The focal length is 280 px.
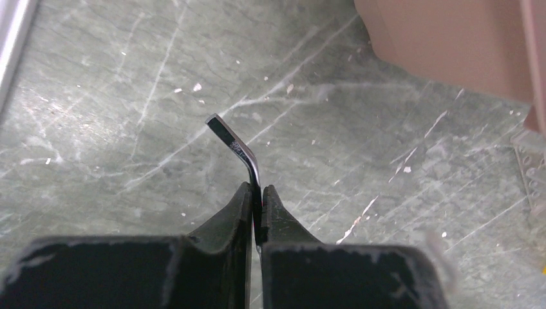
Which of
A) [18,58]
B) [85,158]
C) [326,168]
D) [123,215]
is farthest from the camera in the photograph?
[326,168]

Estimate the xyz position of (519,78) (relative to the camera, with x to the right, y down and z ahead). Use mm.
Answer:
(87, -27, 96)

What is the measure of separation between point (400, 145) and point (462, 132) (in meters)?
0.069

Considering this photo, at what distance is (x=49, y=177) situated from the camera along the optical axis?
0.190 m

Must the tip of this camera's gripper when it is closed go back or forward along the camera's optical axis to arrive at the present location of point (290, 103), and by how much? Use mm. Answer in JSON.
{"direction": "forward", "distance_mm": 64}

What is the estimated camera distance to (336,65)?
212 mm

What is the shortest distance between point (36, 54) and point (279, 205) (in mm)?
172

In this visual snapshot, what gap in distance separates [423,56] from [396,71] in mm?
78

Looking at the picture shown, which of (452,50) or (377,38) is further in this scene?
(377,38)

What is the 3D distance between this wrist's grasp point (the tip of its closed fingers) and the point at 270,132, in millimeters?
78

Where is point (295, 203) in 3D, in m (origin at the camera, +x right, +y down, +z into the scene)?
(0.020, 0.042, 0.248)

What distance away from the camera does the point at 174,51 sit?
0.593 feet

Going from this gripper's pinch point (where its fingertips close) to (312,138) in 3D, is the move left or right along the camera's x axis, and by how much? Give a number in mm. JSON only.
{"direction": "right", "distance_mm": 39}

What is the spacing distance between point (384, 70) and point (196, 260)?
0.737ft

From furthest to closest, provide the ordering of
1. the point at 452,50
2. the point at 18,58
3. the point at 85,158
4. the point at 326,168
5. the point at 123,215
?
the point at 326,168 > the point at 123,215 > the point at 85,158 > the point at 18,58 > the point at 452,50

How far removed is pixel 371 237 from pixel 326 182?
9.1 centimetres

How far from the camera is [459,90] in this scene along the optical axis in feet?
0.812

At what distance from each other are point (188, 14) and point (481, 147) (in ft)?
0.976

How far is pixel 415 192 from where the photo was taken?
27.9cm

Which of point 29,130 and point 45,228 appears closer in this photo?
point 29,130

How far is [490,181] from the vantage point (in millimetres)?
302

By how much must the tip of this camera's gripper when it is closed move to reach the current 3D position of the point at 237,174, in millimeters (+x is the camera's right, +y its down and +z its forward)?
(-22, -3, 75)

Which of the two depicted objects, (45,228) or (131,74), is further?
(45,228)

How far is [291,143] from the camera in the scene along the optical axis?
0.741 ft

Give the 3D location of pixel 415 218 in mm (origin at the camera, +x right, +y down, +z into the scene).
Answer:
(152, 66, 293)

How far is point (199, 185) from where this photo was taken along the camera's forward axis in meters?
0.219

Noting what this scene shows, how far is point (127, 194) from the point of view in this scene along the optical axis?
20.8 centimetres
